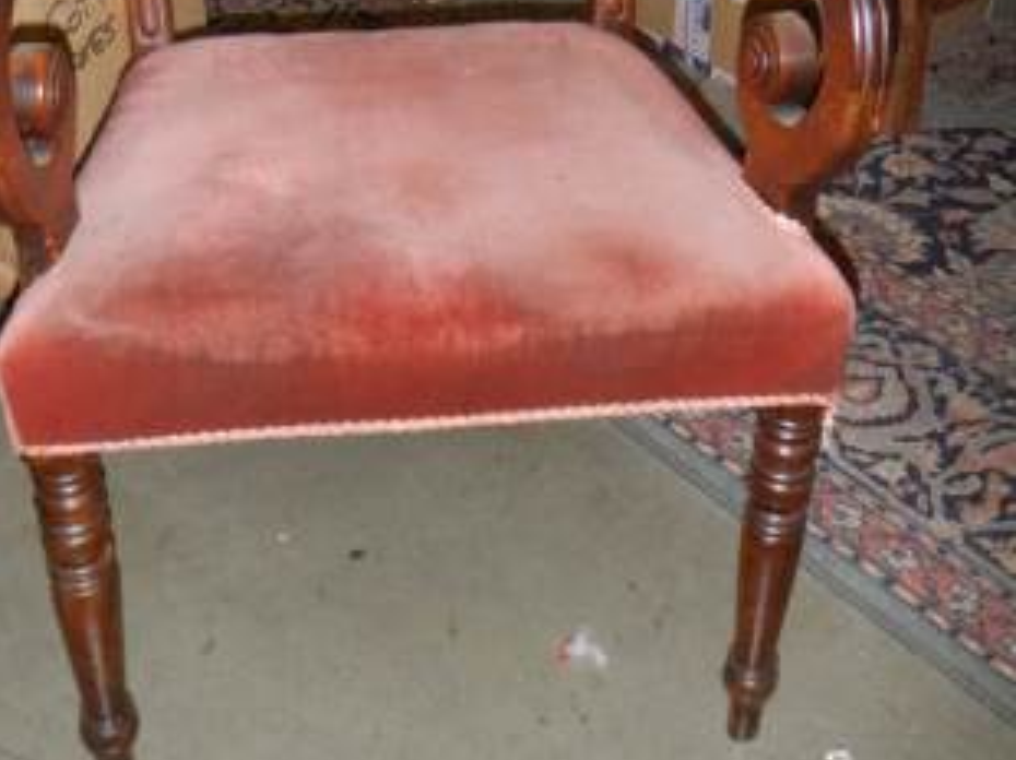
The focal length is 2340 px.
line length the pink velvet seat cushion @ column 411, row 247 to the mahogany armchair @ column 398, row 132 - 0.15 meters
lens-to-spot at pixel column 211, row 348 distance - 1.48 meters
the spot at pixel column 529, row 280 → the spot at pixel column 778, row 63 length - 0.22 meters
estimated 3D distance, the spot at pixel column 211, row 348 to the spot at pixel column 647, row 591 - 0.58 meters
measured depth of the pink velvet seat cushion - 1.52 meters
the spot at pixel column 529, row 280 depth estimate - 1.50 meters
